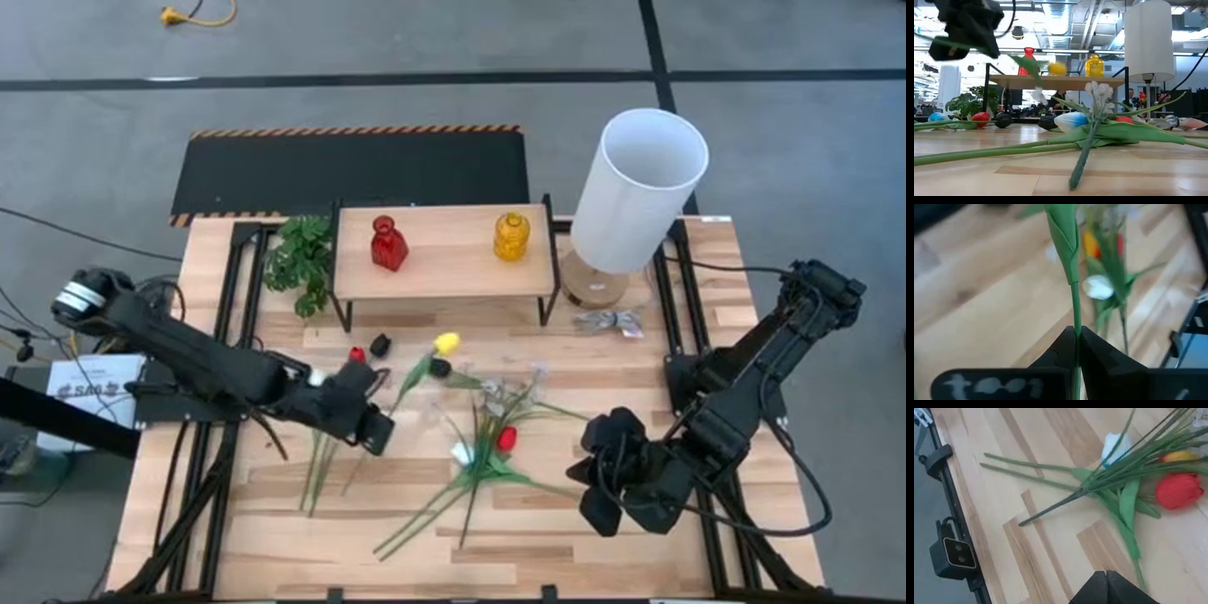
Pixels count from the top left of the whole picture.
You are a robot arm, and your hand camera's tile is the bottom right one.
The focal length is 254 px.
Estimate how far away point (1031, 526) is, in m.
0.34
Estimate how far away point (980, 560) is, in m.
0.36
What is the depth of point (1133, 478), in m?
0.27
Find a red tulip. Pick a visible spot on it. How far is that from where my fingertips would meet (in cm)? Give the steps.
Where the fingertips would meet: at (1105, 579), depth ≈ 10.9 cm
Red tulip: at (1178, 488), depth ≈ 25.3 cm
Ahead = object depth − fingertip depth = 25.3 − 10.9 = 14.4 cm
Right of the fingertips ≈ 8.8 cm
Down from the fingertips ≈ -6.7 cm
Total distance = √(ahead² + right² + down²) = √(14.4² + 8.8² + (-6.7)²) = 18.2 cm
